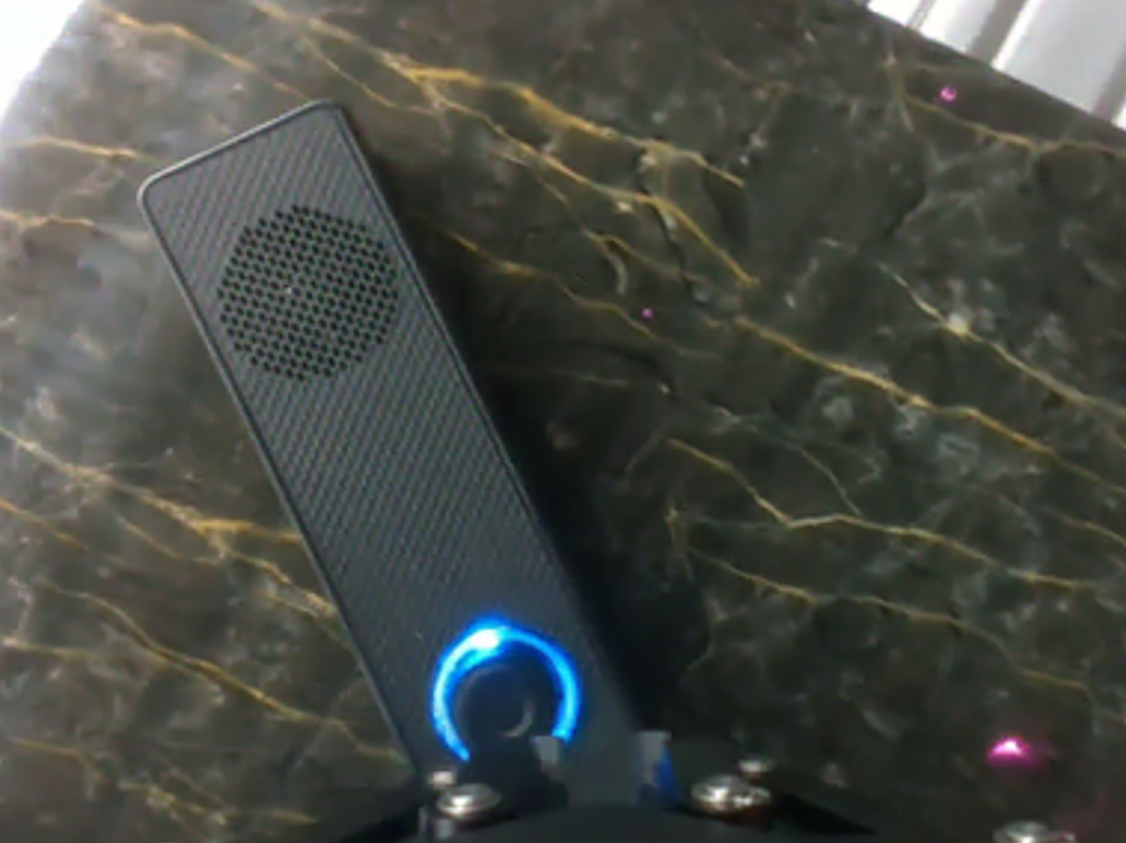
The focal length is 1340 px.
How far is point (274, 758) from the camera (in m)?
0.400
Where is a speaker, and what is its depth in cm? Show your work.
Position in the image: (271, 221)
Edges: (293, 515), (488, 421)
Apparent span = sqrt((488 - 293)^2 + (515 - 421)^2) = 216 px
Physical span ≈ 5.5 cm
Distance from the camera = focal length * physical span / apparent span = 1340 * 5.5 / 216 = 34.1 cm
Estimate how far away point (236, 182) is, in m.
0.337
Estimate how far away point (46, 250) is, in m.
0.395
